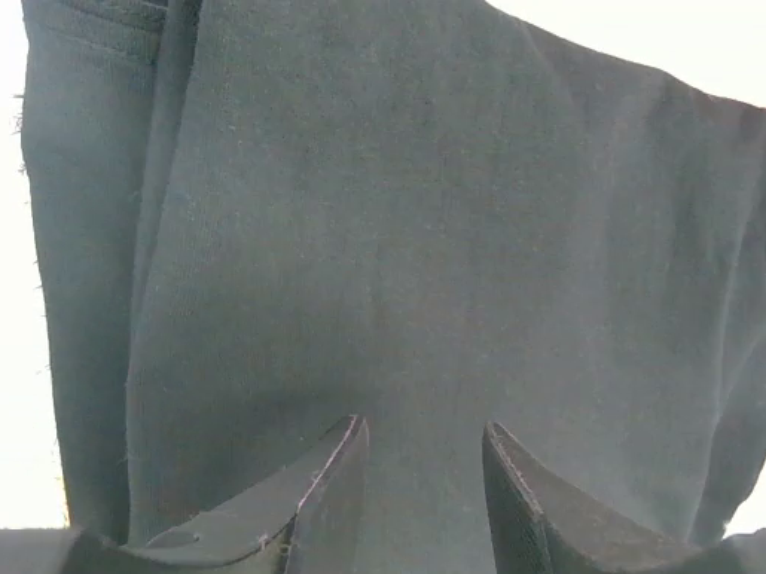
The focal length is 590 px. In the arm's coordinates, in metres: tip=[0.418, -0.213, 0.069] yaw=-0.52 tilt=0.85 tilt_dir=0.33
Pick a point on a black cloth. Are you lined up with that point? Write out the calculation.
Black cloth: at (426, 216)
Spot straight below the gripper: (351, 396)
Error right in the picture ≈ 0.028 m
Error up in the picture ≈ 0.052 m
Picture right, in the arm's axes = (cos(yaw), sin(yaw)) = (cos(-0.52), sin(-0.52)) = (0.868, -0.497)
Picture up, in the arm's axes = (-sin(yaw), cos(yaw)) = (0.497, 0.868)
Move = error right × picture right + error up × picture up = 0.028 × (0.868, -0.497) + 0.052 × (0.497, 0.868) = (0.050, 0.031) m
Goal = tip + move = (0.418, -0.213) + (0.050, 0.031) = (0.468, -0.182) m
Distance to move = √(0.050² + 0.031²) = 0.059 m
Lined up (within 0.02 m)? 0.059 ≥ 0.02, so no
